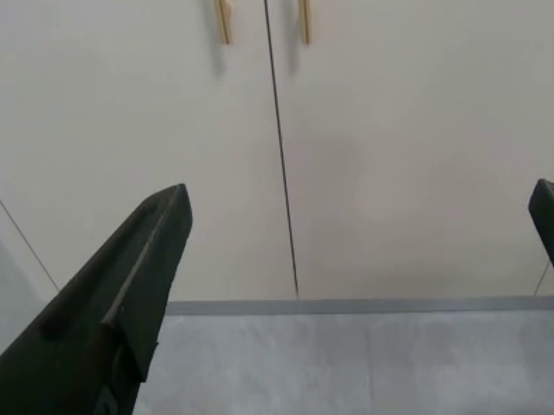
> Which is more close to camera, pixel (490,282) or the double cabinet doors at (289,128)?
the double cabinet doors at (289,128)
> Which is more close to camera, pixel (474,42) or pixel (501,254)?
pixel (474,42)
> Which is more close to camera, pixel (373,192) or pixel (313,271)?
pixel (373,192)
> Which is more close to camera, pixel (549,296) or pixel (178,118)?
pixel (178,118)
> In the actual world, the double cabinet doors at (289,128) is how far from pixel (373,192)? Report lengths in centimeters. A rough figure will do. Say it as you would aloud.
fifteen centimetres
> need distance pixel (501,254) to pixel (549,296)
Report lengths in centimeters. A rough figure will do. Say it as you would aloud.
twenty-one centimetres
